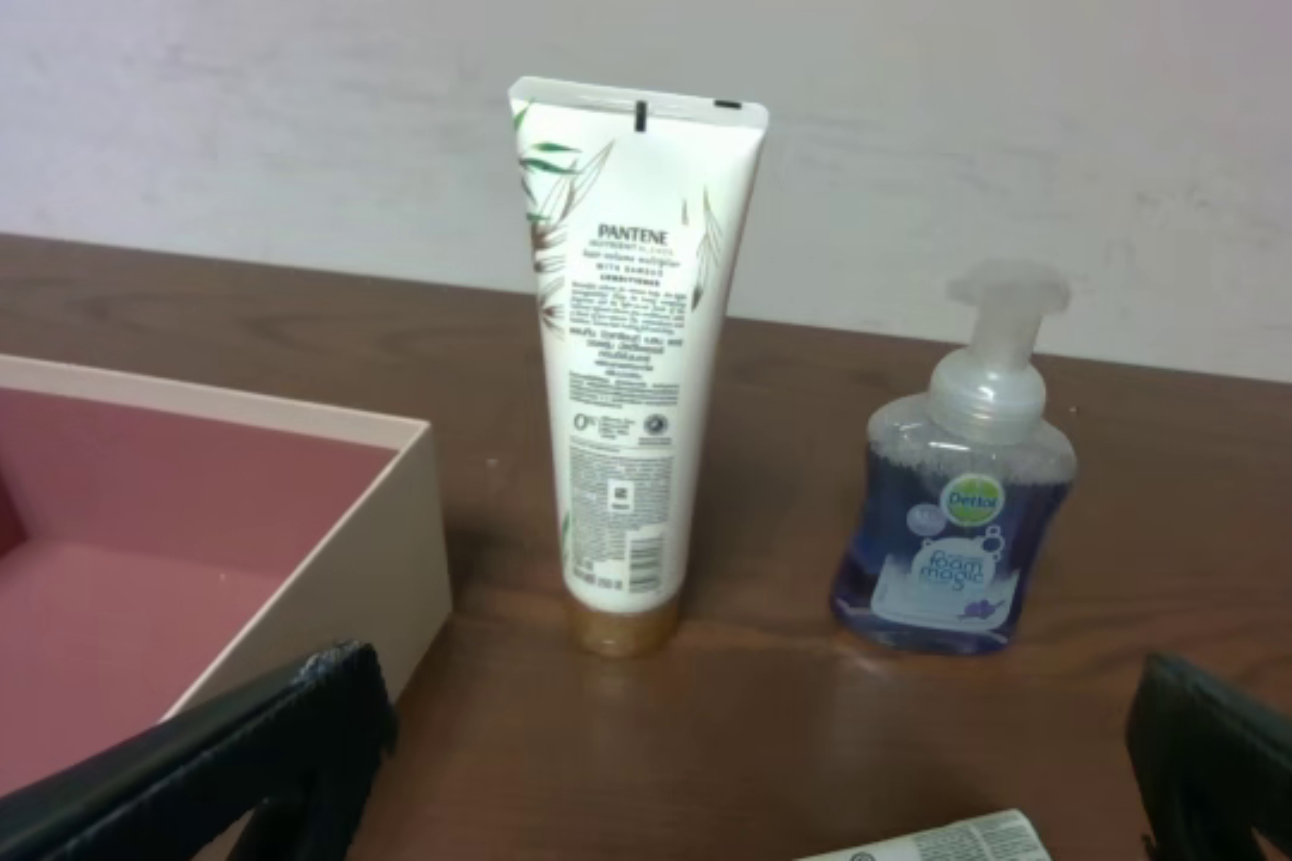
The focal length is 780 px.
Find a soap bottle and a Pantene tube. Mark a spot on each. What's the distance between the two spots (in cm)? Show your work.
Soap bottle: at (970, 458), depth ≈ 28.1 cm
Pantene tube: at (640, 159), depth ≈ 22.9 cm
Gap in the image plane ≈ 14.4 cm
Depth gap = 28.1 − 22.9 = 5.2 cm
Distance = √(gap in the image plane² + depth gap²) = √(14.4² + 5.2²) = 15.3 cm
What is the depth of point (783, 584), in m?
0.362
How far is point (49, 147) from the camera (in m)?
0.568
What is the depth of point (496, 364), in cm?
51.1
